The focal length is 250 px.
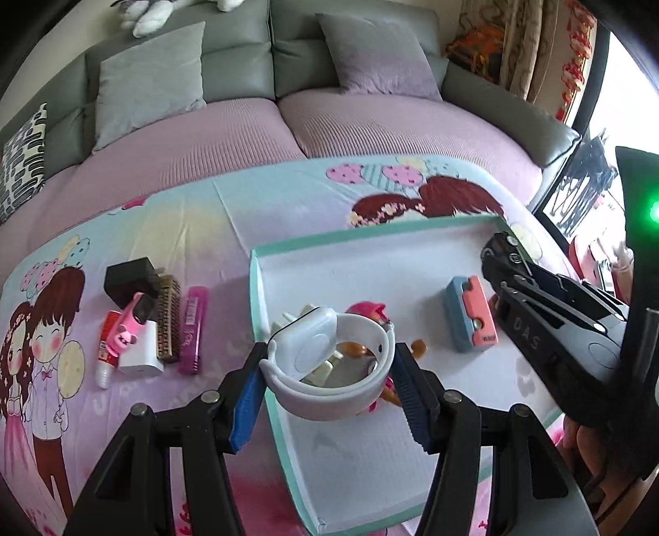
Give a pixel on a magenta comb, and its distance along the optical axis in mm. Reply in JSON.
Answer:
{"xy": [193, 330], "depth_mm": 192}

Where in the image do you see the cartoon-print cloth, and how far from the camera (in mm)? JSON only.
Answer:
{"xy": [197, 215], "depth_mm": 276}

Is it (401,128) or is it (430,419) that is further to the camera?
(401,128)

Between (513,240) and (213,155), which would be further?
(213,155)

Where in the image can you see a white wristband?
(325, 363)

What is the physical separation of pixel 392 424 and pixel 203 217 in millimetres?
294

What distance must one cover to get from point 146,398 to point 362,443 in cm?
18.2

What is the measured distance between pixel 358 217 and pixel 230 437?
258mm

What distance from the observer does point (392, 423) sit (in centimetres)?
16.4

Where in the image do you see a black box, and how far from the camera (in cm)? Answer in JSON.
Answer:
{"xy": [129, 280], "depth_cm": 18.2}

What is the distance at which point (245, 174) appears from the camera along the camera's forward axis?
1.081 ft

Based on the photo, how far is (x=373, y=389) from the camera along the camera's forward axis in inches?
3.91

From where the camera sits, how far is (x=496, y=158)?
51.0cm

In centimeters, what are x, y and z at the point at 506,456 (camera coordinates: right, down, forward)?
(5.6, 5.4, 5.1)

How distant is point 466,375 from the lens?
18.4 centimetres

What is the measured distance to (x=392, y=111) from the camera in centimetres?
53.1

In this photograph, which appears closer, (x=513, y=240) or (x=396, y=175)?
(x=513, y=240)

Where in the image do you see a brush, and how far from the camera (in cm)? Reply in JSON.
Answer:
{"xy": [167, 324], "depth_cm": 18.5}

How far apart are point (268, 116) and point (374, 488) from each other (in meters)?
0.722

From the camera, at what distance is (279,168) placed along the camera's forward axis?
0.341 meters

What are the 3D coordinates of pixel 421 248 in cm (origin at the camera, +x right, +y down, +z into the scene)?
(10.0, -3.8, 25.5)

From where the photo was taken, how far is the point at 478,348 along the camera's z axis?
7.14 inches
